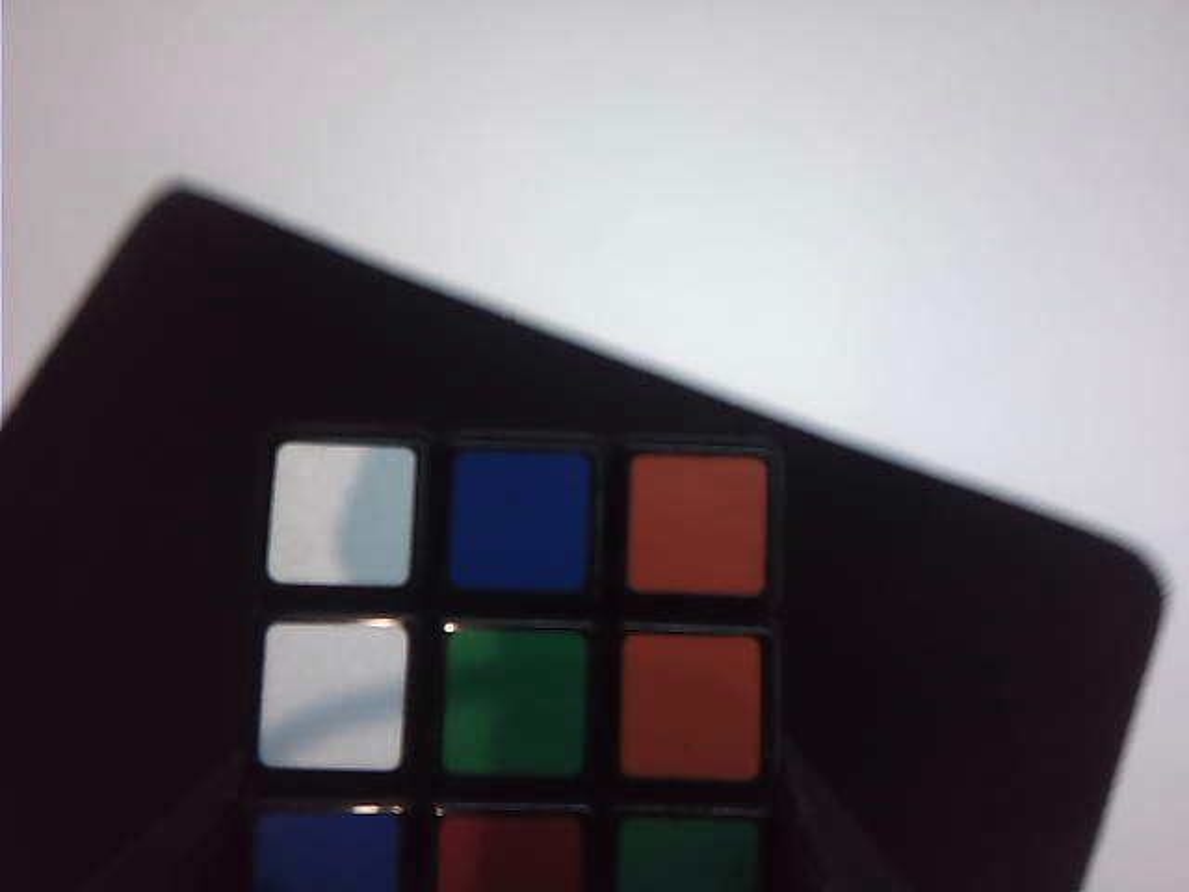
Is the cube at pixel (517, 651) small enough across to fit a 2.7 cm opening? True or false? True
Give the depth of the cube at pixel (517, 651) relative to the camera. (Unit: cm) 9.4 cm
